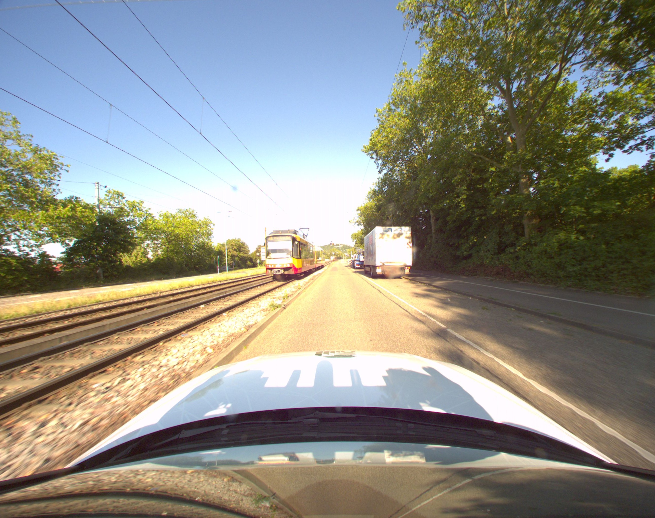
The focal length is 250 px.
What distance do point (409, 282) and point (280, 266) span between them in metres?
8.65

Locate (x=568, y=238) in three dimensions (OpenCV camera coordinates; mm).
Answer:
(9781, -757, 10148)

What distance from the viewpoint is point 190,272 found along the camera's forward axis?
163 feet

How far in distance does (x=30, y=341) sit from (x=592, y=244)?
53.2ft

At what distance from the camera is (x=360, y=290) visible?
467 inches

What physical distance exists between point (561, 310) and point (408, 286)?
7065 millimetres

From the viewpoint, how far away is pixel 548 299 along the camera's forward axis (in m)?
7.69

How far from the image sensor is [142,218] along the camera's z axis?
32647 mm

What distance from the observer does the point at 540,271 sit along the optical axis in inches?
425

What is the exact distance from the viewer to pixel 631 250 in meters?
7.77

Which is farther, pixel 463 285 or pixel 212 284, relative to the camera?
pixel 212 284

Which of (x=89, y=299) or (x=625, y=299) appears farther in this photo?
(x=89, y=299)

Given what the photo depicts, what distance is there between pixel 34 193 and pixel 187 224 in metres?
22.7

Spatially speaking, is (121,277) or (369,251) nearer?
(369,251)

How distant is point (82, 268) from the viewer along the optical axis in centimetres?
2709

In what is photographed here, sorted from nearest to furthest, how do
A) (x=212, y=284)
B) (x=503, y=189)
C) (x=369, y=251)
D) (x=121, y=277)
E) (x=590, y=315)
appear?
1. (x=590, y=315)
2. (x=503, y=189)
3. (x=212, y=284)
4. (x=369, y=251)
5. (x=121, y=277)

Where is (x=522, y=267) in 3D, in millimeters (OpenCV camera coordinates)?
(9125, 451, 11748)

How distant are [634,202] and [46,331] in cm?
2409

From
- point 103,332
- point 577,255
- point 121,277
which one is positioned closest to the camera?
point 103,332

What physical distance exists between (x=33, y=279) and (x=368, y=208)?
4204cm

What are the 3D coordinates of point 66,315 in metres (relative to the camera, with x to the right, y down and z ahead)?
(-7.78, 1.66, 7.17)

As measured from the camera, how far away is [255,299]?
9.49m

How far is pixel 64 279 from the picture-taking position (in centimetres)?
2435
